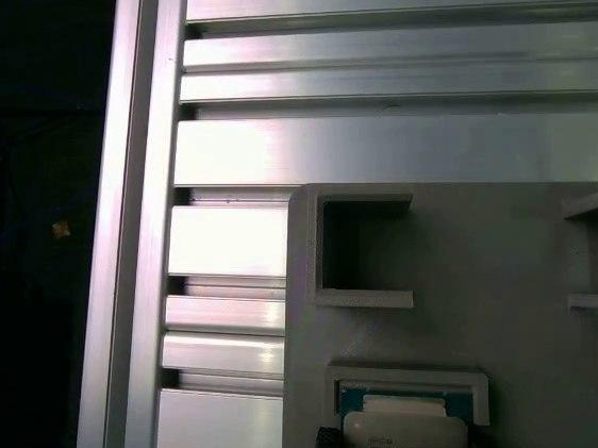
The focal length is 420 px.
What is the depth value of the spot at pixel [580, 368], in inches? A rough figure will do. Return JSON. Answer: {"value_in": 6}
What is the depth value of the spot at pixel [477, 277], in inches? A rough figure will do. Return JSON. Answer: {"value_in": 6}
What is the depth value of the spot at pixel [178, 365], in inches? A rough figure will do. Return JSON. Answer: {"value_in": 7}
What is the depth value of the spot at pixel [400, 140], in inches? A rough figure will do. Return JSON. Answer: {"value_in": 7}
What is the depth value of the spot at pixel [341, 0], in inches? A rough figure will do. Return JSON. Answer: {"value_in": 7}
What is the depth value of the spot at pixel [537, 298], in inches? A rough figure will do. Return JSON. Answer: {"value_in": 6}
